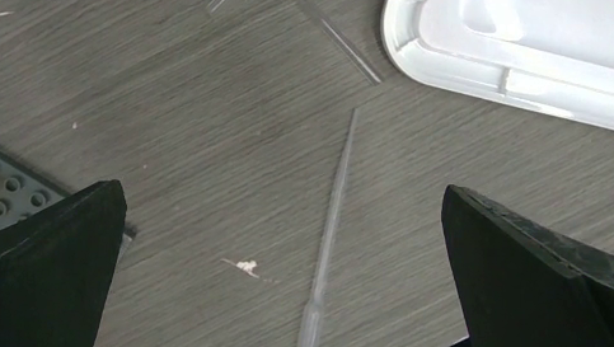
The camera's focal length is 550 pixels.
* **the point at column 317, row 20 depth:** 0.302 m
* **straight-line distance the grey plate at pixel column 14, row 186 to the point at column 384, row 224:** 0.211 m
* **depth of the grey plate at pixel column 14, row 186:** 0.301 m
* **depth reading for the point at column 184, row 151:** 0.312 m
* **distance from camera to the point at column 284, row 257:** 0.327 m
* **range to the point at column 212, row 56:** 0.303 m
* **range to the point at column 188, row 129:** 0.310 m
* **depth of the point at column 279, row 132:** 0.313 m
